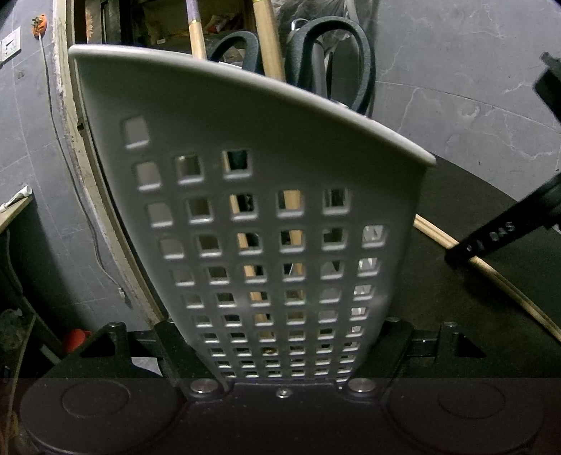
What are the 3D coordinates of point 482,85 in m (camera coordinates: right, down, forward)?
(0.355, -0.260, 0.323)

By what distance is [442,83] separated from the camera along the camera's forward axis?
0.417 metres

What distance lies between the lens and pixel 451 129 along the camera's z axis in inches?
17.27

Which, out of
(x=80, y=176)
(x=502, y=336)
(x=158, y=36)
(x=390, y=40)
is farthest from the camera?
(x=158, y=36)

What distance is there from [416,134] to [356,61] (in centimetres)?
25.5

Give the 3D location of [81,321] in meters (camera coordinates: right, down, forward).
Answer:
(-0.840, 0.379, 0.844)

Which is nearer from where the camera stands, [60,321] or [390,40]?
[390,40]

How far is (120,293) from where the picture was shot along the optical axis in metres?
0.853

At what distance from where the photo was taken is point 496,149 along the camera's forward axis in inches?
13.49

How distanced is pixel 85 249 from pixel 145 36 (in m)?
1.565

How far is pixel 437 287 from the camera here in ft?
0.618

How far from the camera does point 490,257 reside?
0.681 feet

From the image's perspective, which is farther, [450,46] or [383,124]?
[383,124]

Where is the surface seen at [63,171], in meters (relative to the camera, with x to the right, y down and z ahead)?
(-0.649, -0.179, 0.596)

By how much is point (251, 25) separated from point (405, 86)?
4.796 feet

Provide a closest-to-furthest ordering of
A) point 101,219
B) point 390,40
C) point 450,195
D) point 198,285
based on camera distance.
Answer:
point 198,285
point 450,195
point 390,40
point 101,219

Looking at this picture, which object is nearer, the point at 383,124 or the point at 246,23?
the point at 383,124

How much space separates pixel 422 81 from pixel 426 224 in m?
0.416

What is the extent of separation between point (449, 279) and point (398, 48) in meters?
0.585

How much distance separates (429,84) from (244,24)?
5.360 feet

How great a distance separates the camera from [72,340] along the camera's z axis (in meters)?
0.765

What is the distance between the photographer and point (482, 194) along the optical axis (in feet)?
1.067

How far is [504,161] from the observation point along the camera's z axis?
332mm
